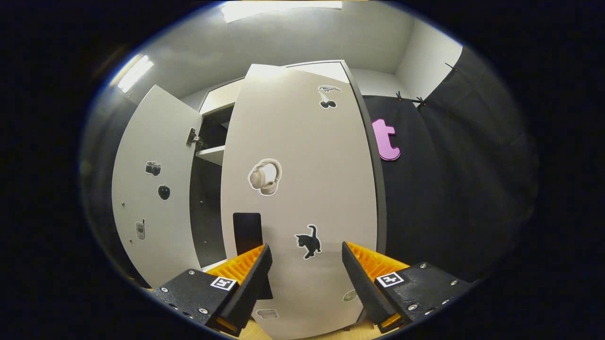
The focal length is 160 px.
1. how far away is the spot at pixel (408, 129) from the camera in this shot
27.3 in
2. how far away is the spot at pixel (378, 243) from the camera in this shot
9.0 in
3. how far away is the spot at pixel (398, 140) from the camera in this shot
27.3 in
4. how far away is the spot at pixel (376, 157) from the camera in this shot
10.5 in
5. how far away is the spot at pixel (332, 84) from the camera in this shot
11.9 in
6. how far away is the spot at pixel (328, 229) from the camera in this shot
8.9 in
